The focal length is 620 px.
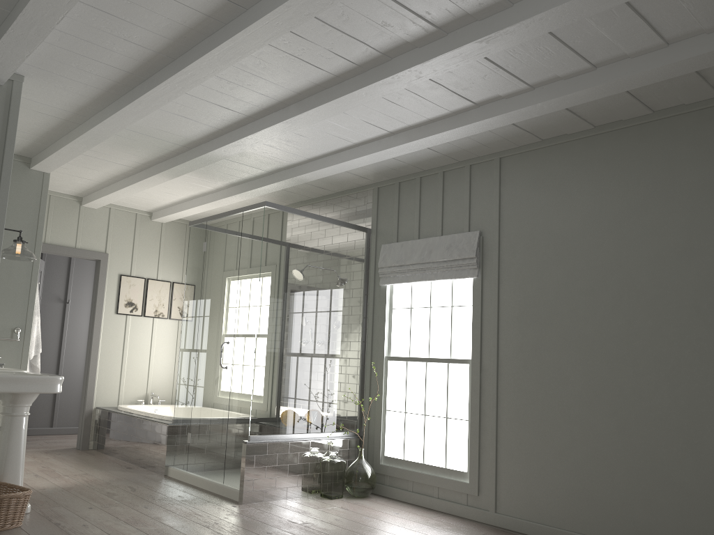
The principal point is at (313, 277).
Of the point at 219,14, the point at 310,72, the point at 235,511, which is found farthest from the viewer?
the point at 235,511

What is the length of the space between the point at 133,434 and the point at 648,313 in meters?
4.68

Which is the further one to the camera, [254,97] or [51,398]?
[51,398]

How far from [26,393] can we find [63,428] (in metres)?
4.31

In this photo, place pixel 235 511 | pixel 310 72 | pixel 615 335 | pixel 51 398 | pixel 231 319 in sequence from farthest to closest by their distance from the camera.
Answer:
pixel 51 398 > pixel 231 319 > pixel 235 511 > pixel 615 335 > pixel 310 72

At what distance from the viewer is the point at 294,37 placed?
3.27m

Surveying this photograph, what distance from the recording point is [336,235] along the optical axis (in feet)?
18.1

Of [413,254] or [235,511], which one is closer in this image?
[235,511]

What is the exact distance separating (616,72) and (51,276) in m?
6.89

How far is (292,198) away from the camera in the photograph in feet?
21.2

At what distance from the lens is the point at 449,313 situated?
501cm

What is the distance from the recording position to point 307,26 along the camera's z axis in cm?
315

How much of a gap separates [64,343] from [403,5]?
6.57m

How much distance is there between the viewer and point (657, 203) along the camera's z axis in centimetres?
386

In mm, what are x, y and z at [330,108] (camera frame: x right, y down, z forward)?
(105, -1072, 3909)

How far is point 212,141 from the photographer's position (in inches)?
191

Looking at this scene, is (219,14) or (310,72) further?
(310,72)

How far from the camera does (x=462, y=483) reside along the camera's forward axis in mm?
4632

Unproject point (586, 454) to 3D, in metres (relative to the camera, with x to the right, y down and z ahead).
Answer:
(1.76, 1.15, 3.99)

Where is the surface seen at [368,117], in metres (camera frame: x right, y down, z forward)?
(0.38, -1.11, 4.26)

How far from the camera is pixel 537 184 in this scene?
14.8ft

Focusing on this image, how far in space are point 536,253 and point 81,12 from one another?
130 inches

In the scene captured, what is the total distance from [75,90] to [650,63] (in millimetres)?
3446
